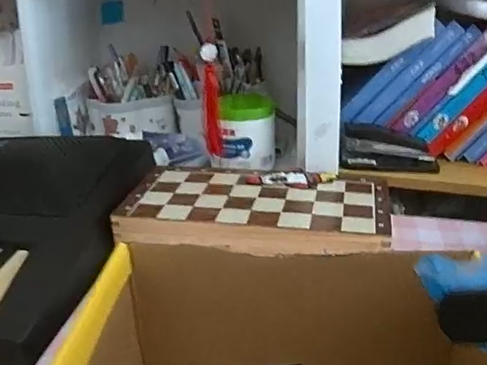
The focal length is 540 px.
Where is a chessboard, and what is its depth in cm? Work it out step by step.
Location: (179, 204)
Opposite edges: (123, 202), (390, 222)
Size in the image = √((390 - 123)² + (222 - 202)²) = 268 px
Physical size ≈ 27.9 cm
Depth = focal length × physical size / size in the image = 540 × 27.9 / 268 = 56.2 cm
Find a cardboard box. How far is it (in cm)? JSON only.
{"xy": [163, 308], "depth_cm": 36.8}
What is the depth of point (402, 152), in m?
0.64
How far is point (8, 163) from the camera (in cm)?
64.6
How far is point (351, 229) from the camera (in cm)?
50.2
